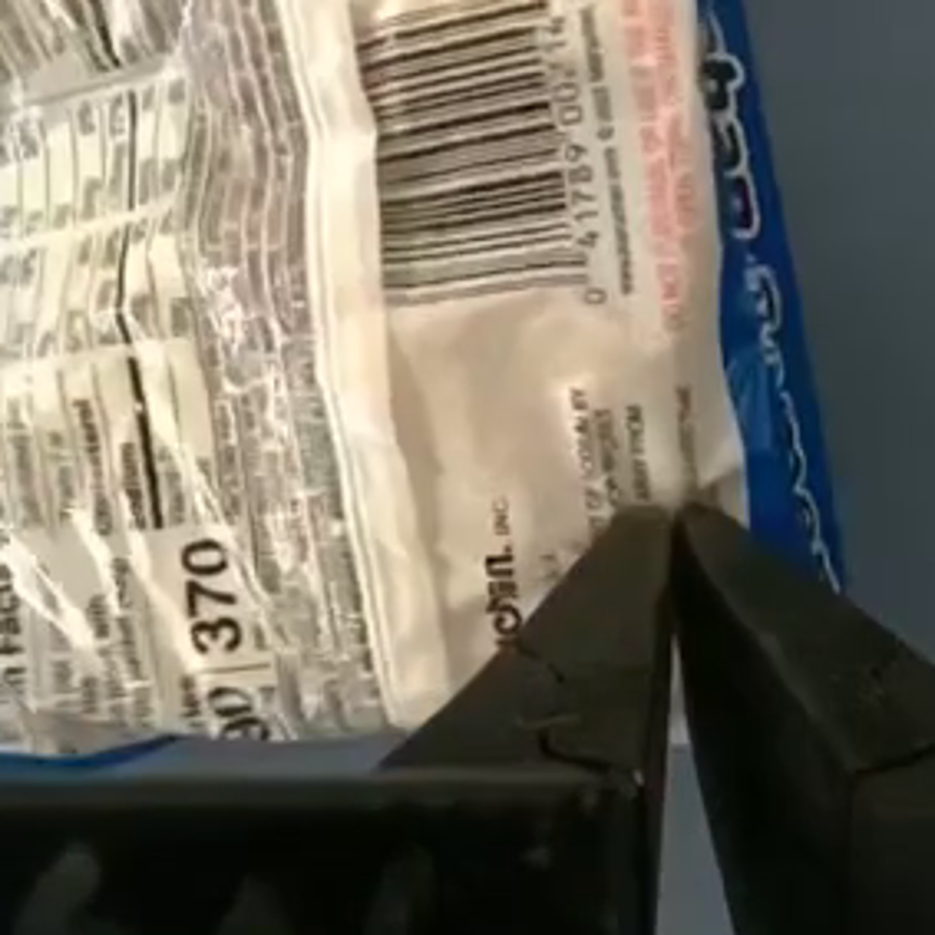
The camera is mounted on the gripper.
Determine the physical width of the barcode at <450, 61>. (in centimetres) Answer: About 1.8 cm across.
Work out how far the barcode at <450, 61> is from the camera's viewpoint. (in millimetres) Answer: The barcode at <450, 61> sits about 100 mm away.
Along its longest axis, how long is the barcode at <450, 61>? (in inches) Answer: I make the barcode at <450, 61> about 1.1 in.
